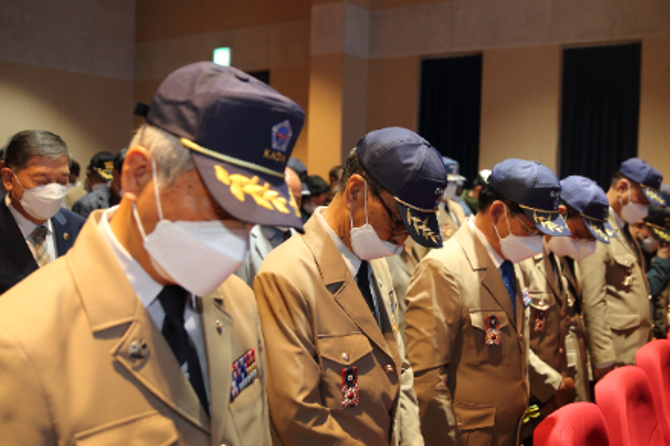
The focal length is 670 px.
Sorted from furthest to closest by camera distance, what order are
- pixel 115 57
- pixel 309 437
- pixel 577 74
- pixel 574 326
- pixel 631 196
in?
pixel 115 57
pixel 577 74
pixel 631 196
pixel 574 326
pixel 309 437

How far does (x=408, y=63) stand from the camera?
31.1ft

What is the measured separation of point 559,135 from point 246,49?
5.37 metres

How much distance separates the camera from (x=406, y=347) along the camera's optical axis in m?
2.34

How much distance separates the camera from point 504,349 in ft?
8.01

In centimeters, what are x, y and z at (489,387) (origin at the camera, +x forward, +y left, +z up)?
(239, -56, -59)

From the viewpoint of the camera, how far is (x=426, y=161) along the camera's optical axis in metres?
1.91

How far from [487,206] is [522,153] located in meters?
6.19

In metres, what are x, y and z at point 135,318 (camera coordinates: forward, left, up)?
(1.11, 0.32, -0.15)

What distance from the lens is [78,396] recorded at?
104cm

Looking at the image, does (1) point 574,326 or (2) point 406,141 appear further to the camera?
(1) point 574,326

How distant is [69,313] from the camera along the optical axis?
1071 mm

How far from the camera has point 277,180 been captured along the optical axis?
1154 millimetres

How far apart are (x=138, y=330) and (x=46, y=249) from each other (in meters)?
1.97

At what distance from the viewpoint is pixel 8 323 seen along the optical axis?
1008 mm

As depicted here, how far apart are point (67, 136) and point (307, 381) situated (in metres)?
11.1

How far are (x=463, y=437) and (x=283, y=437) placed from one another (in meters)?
0.93

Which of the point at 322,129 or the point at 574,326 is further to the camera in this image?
the point at 322,129

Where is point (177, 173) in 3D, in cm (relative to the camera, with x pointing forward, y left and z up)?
(110, 25, 8)

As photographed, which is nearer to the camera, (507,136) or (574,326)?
(574,326)

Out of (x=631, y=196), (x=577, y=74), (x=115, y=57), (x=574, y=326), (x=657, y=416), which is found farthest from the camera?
(x=115, y=57)

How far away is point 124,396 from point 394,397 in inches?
38.6

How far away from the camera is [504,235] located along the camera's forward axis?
2.63m
